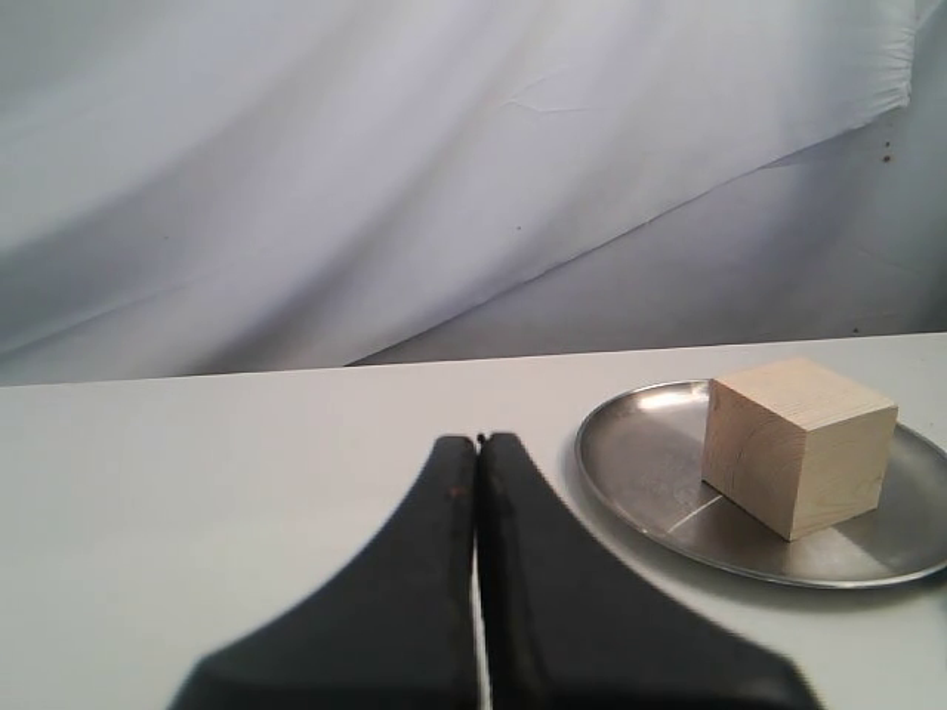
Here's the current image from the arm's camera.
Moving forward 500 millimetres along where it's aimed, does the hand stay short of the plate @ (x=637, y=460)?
No.
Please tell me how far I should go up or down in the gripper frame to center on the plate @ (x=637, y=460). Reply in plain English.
Move the gripper 152 millimetres down.
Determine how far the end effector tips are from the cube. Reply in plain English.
Around 263 millimetres, I'd say.
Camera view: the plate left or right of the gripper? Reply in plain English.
Pretty sure it's right.
